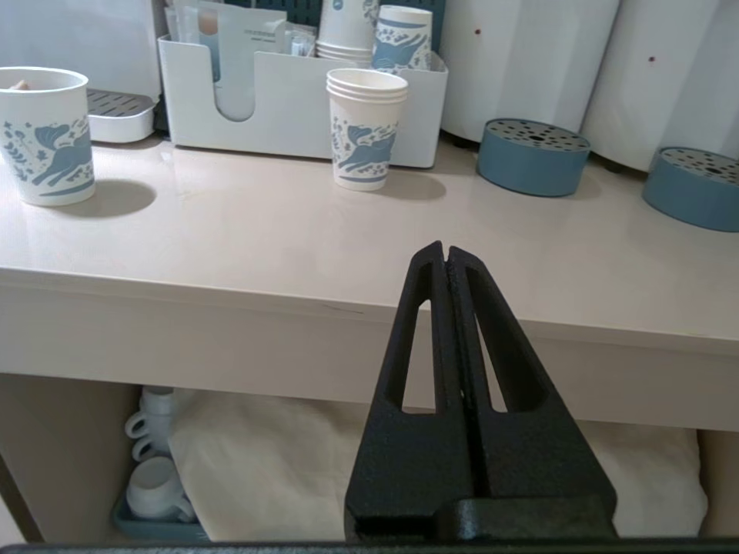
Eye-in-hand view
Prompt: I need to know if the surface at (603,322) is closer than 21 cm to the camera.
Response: Nope.

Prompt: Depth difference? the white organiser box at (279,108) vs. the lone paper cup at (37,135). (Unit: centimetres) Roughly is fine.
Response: 14 cm.

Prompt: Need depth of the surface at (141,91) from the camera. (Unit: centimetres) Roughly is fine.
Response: 59 cm.

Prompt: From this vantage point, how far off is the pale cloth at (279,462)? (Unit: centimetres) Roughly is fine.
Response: 63 cm.

